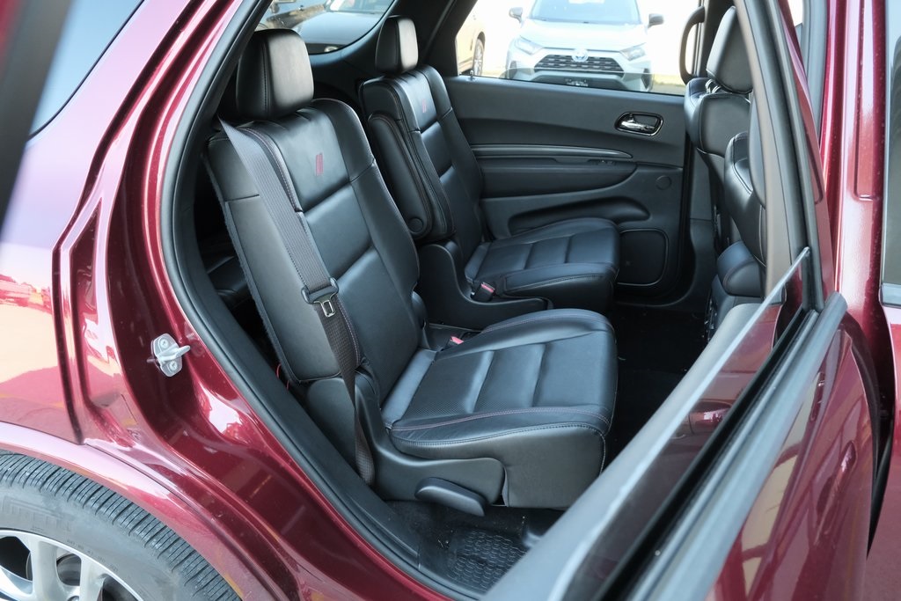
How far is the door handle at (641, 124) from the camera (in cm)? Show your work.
Endpoints: (616, 120), (661, 126)
True size ~ 15.3 cm
Apparent size = sqrt((661 - 616)**2 + (126 - 120)**2) = 45 px
Focal length ~ 680 px
Depth = focal length * true size / apparent size = 680 * 15.3 / 45 = 231.2 cm
